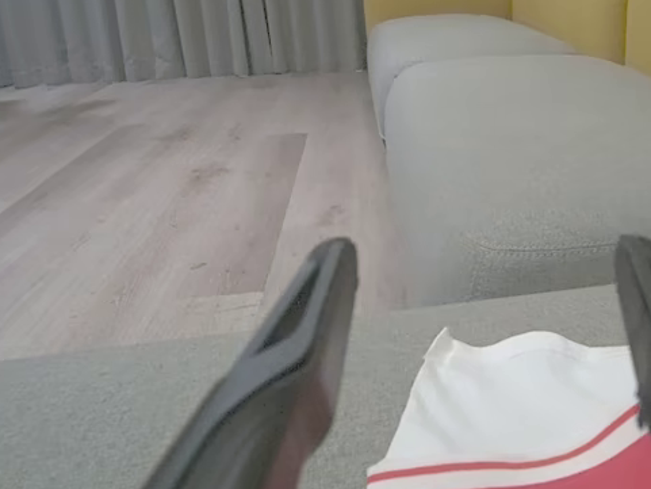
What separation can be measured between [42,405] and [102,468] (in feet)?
0.273

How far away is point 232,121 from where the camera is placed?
104.99 inches

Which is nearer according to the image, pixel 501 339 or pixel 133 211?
pixel 501 339

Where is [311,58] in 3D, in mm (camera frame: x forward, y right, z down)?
(3639, -69, -1009)

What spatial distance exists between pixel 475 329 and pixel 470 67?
3.478 feet

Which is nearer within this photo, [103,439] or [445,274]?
[103,439]

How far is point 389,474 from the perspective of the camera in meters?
0.282

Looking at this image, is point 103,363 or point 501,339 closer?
point 501,339

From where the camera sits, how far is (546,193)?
65.9 centimetres

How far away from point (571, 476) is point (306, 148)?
1999 millimetres

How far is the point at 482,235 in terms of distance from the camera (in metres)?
0.636

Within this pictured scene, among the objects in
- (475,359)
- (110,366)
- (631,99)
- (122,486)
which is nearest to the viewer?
(122,486)

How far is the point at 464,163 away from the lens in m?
0.798

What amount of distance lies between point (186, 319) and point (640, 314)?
119.6 centimetres

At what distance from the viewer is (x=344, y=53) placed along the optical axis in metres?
3.619

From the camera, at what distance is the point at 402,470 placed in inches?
11.08

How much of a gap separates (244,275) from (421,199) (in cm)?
64.5

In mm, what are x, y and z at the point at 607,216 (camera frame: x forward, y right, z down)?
(610, 274, -27)

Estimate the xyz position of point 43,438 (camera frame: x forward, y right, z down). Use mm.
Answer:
(372, -137, 96)

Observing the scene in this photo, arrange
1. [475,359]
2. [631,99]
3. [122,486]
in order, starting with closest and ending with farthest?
1. [122,486]
2. [475,359]
3. [631,99]

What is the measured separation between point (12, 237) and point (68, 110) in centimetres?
152.6

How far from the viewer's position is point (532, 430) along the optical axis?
28.9cm

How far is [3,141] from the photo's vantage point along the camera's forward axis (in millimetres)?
2630
